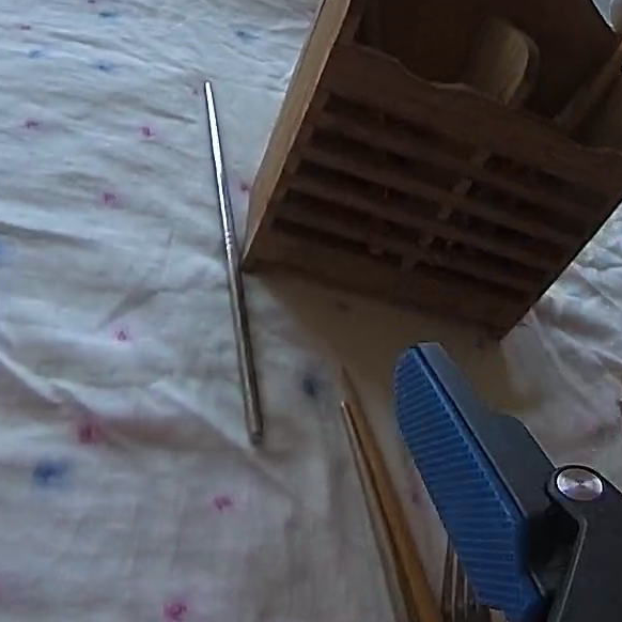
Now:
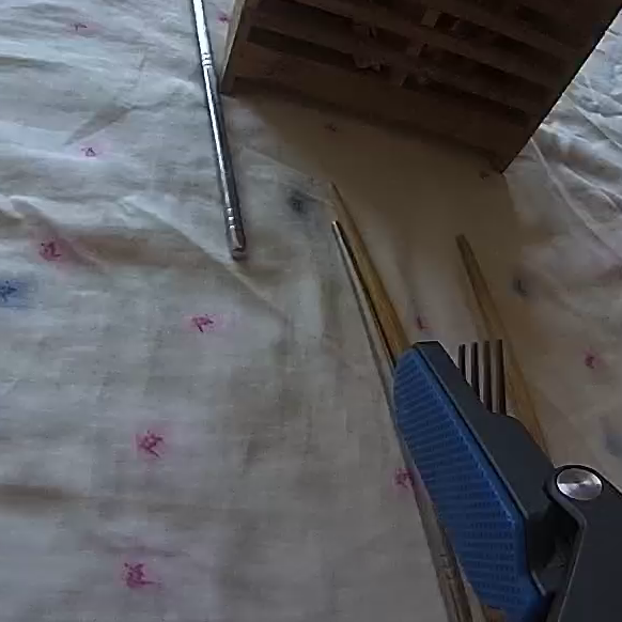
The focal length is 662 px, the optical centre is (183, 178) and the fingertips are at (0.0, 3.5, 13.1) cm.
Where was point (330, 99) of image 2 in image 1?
[342, 280]
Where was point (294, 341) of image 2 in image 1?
[302, 517]
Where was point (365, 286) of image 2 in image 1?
[368, 463]
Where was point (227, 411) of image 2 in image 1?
[242, 583]
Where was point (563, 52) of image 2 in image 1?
[564, 240]
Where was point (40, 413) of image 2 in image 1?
[79, 584]
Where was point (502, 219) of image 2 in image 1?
[497, 389]
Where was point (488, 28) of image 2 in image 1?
[496, 222]
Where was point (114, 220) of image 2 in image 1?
[144, 408]
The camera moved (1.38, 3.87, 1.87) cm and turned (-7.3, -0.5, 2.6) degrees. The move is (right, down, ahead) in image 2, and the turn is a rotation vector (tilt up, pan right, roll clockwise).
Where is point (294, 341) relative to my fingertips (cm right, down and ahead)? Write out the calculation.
Match in image 1: (302, 517)
Lens distortion: too large to triangulate
Depth by eye ≈ 20.0 cm
Right of the camera ≈ 3.5 cm
Down from the camera ≈ 5.1 cm
Offset = (right, down, depth) - fingertips = (3.5, 5.1, 20.0) - (0.0, 3.5, 13.1) = (3.5, 1.6, 6.9) cm
Between the fingers? no
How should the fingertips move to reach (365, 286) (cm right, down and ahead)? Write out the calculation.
Match in image 1: (368, 463)
Lens distortion: too large to triangulate
Depth by eye ≈ 22.0 cm
Right of the camera ≈ 6.3 cm
Down from the camera ≈ 3.7 cm
Offset = (right, down, depth) - fingertips = (6.3, 3.7, 22.0) - (0.0, 3.5, 13.1) = (6.3, 0.2, 8.9) cm
Between the fingers? no
